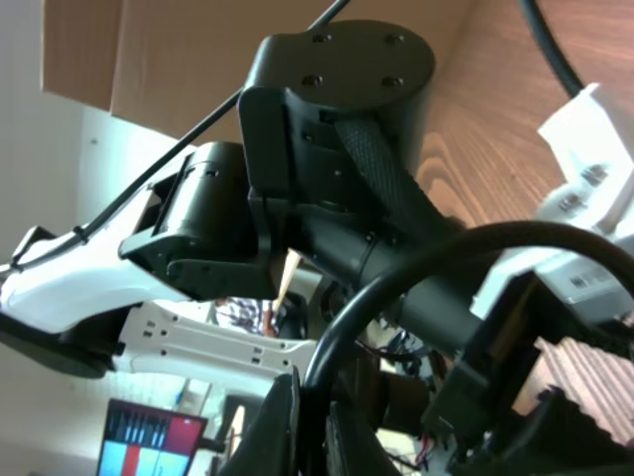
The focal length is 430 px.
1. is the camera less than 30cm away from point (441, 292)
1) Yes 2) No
1) Yes
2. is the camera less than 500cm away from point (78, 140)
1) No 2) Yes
2) Yes
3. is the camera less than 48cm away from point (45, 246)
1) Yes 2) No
1) Yes
